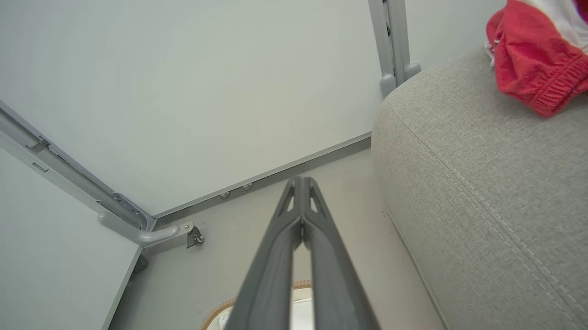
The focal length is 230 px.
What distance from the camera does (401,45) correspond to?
21.17 inches

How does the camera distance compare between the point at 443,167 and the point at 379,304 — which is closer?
the point at 443,167

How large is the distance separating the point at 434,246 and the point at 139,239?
814 millimetres

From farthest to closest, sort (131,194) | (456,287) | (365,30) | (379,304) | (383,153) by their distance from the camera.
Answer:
1. (131,194)
2. (365,30)
3. (379,304)
4. (383,153)
5. (456,287)

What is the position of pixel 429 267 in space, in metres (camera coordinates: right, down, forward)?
(0.156, 0.119, 0.253)

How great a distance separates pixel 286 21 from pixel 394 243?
54.0 cm

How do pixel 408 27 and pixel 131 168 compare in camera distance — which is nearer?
pixel 408 27

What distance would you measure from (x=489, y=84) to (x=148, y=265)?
987mm

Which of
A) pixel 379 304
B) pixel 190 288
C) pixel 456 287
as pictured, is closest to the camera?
pixel 456 287

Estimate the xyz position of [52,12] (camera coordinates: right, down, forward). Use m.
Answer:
(-0.502, -0.317, 0.431)

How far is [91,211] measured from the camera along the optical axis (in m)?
0.624

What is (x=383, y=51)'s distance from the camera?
54.3cm

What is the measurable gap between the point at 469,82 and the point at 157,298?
870 mm

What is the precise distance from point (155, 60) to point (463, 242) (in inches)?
25.50

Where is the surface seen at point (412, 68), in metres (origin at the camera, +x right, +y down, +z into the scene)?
(0.302, -0.240, 0.563)

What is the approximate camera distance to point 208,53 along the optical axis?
516 mm

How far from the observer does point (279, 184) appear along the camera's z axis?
79.5cm

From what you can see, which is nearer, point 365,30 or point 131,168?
point 365,30

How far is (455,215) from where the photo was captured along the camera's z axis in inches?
7.95

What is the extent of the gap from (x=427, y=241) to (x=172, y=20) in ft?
1.989

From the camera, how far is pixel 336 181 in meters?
0.691

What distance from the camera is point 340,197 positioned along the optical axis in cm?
63.9

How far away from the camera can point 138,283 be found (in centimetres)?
71.9
